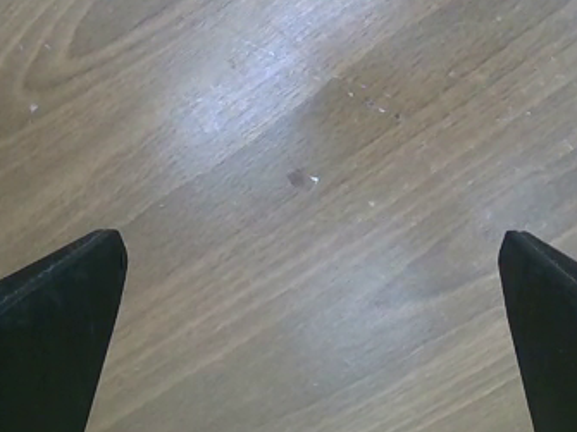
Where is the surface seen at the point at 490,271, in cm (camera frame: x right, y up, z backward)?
(7.6, -2.1, -25.2)

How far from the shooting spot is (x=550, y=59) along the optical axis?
22.4cm

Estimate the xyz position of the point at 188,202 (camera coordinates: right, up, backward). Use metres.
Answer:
(-0.038, 0.006, -0.267)

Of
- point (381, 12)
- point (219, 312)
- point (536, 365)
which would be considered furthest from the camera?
point (219, 312)

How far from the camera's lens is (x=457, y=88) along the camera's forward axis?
23.3cm

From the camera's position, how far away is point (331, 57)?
239 mm

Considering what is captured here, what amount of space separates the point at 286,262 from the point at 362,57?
0.085 m

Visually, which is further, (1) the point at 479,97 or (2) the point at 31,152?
(2) the point at 31,152

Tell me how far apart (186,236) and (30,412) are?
162mm

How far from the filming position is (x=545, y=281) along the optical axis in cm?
11.7

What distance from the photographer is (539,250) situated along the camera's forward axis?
12.5cm

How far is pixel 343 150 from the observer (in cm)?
24.8

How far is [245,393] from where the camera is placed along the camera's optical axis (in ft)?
0.948

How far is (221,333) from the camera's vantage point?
282 mm

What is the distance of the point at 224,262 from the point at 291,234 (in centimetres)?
3.0

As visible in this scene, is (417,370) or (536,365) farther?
(417,370)

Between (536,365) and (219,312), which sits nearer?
(536,365)

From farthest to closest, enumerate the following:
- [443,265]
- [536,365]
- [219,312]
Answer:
[219,312]
[443,265]
[536,365]

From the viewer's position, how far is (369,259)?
260mm

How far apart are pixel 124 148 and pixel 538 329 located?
0.609ft

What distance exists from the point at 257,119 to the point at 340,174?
0.037 m

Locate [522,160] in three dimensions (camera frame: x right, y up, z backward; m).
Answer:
(0.084, 0.020, -0.237)

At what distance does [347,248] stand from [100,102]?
11.0 centimetres
